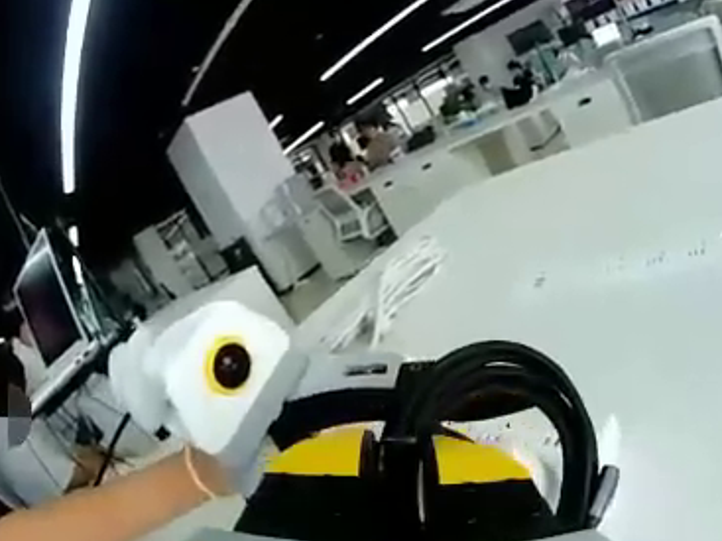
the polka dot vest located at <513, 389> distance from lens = Can't see any polka dot vest
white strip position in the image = <341, 368>
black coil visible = Y
